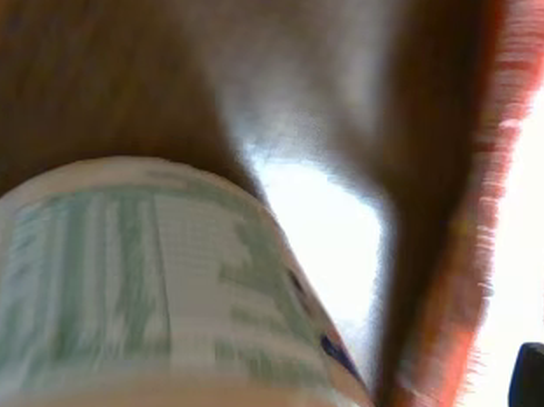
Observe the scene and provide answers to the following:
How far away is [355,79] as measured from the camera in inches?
3.81

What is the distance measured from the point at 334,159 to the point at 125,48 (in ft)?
0.138

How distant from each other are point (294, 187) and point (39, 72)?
0.158 ft

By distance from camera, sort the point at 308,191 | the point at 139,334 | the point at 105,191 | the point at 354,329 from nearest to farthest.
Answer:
the point at 139,334, the point at 105,191, the point at 308,191, the point at 354,329

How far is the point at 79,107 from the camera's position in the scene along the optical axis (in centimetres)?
8.7

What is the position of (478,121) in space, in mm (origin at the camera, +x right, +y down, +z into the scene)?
(37, -15, 107)

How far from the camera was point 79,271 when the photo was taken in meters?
0.071

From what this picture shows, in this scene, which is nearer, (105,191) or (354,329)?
(105,191)

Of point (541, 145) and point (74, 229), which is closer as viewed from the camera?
point (74, 229)

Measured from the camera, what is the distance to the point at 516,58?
0.098 metres

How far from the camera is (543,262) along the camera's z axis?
0.120 meters

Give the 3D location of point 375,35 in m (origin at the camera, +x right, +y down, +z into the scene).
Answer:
(0.016, -0.027, 0.093)

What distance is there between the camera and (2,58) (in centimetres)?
8.0

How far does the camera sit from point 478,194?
0.111 m

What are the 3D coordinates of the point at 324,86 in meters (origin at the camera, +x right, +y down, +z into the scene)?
(0.009, -0.020, 0.096)

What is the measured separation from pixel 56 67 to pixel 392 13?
0.053 meters

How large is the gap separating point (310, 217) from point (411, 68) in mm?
32

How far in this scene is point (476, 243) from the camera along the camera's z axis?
0.114 m

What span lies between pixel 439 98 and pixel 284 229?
3.6cm

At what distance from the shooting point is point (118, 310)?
0.066 metres

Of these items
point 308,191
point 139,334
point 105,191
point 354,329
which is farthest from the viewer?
point 354,329

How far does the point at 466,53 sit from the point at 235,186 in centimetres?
4.5

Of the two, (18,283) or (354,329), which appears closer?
(18,283)
